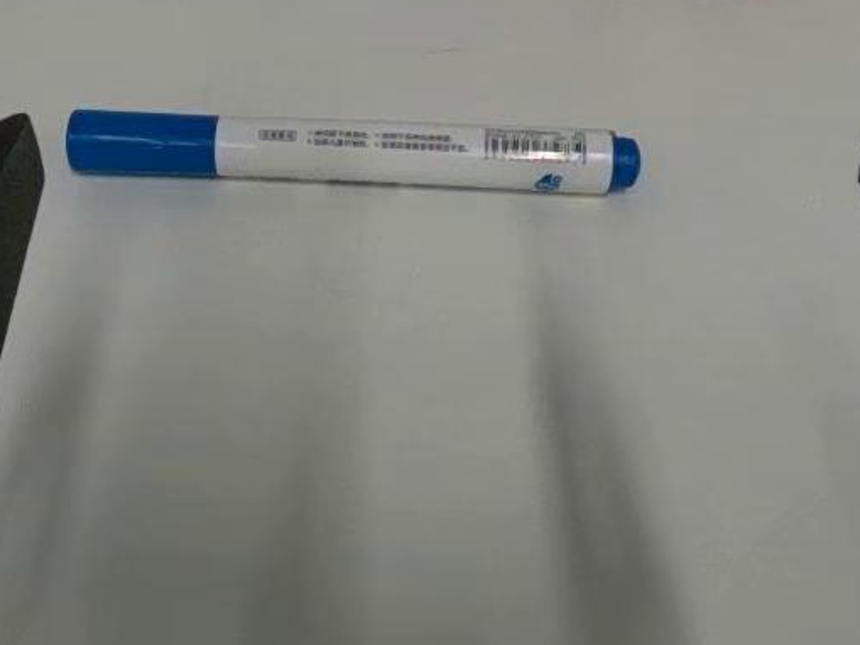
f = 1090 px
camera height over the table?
18.3 cm

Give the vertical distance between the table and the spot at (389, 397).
0.0 cm

